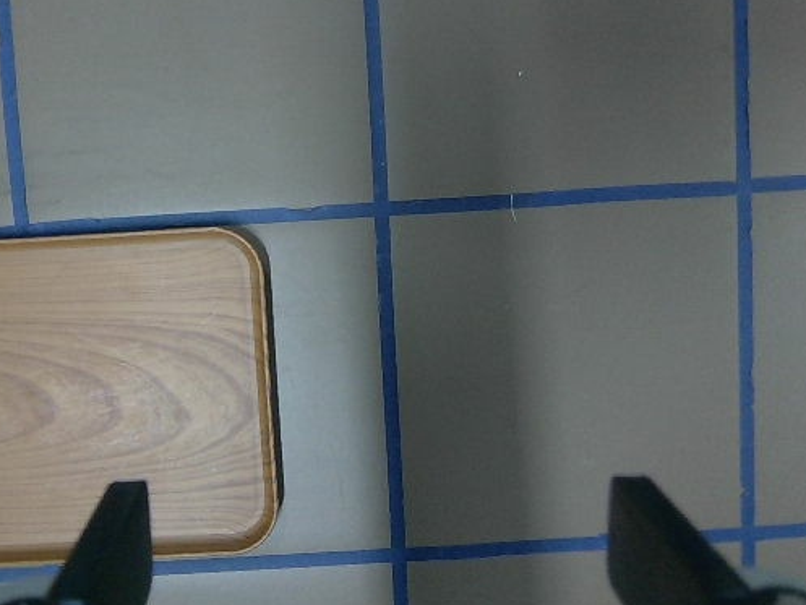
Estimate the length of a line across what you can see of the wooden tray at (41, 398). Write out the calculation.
True size ≈ 22.3 cm
Edge pixels: (33, 240), (51, 559)
Apparent size = √((51 - 33)² + (559 - 240)²) = 320 px
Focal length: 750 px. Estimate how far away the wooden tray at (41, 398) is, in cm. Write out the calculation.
Depth = focal length · true size / apparent size = 750 · 22.3 / 320 = 52.3 cm
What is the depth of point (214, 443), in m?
0.514
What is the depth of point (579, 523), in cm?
51.7
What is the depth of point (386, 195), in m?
0.504
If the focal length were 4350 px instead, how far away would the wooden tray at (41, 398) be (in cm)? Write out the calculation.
Depth = focal length · true size / apparent size = 4350 · 22.3 / 320 = 303.1 cm
